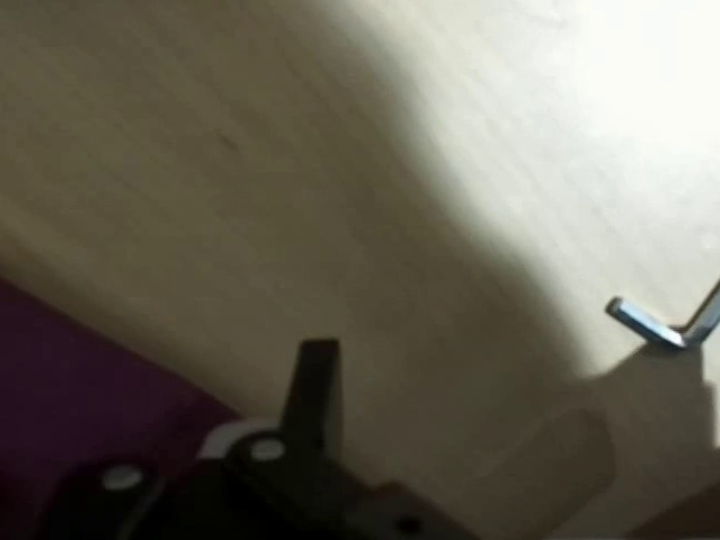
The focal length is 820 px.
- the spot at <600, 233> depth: 18.0 centimeters
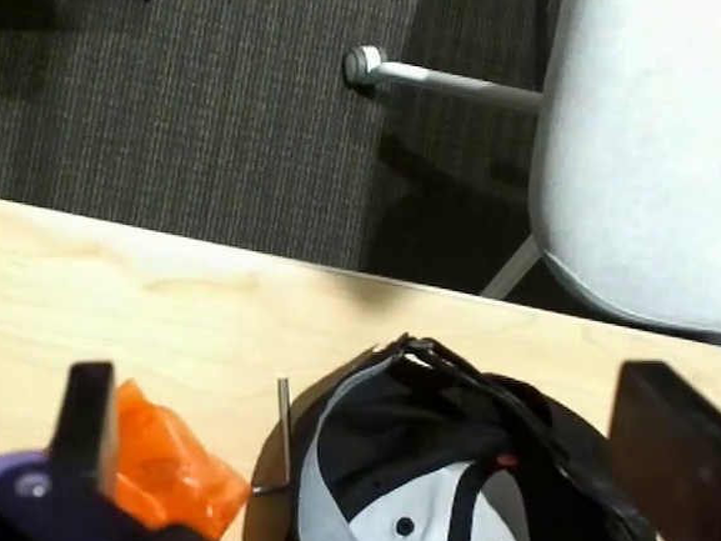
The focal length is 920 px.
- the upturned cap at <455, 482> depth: 49.9 centimeters
